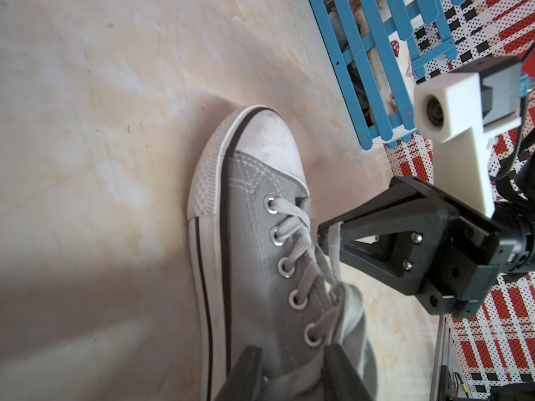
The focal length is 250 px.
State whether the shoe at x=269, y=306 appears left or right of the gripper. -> Left.
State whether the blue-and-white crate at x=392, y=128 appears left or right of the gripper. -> Right.
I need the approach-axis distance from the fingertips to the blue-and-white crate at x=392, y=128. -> 39.7 centimeters.
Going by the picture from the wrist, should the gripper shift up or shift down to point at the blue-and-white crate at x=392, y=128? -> Up.
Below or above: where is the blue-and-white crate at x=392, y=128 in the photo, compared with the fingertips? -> Above.
